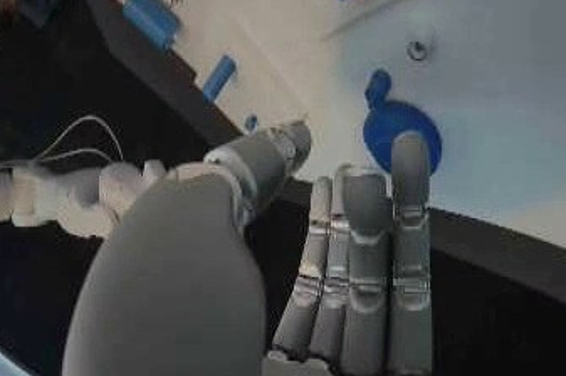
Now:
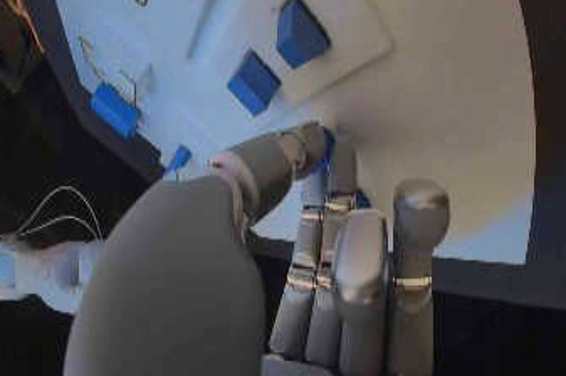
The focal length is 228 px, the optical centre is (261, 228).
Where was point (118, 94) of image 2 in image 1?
out of view
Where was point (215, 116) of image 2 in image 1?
[276, 16]
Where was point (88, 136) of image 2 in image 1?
[115, 63]
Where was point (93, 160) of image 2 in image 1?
[120, 88]
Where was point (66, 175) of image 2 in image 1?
[91, 103]
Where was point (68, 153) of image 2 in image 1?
[93, 81]
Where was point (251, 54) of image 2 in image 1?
out of view
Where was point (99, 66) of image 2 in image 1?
out of view
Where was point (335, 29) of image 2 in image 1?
out of view
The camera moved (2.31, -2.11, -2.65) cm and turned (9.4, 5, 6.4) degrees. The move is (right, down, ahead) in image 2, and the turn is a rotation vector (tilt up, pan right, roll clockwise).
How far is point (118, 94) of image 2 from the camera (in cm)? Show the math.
Match in image 1: out of view, so can't triangulate
Depth ≈ 22.0 cm
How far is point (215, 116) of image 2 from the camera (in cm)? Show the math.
Match in image 1: (276, 16)
Lens distortion: too large to triangulate
Depth ≈ 17.5 cm
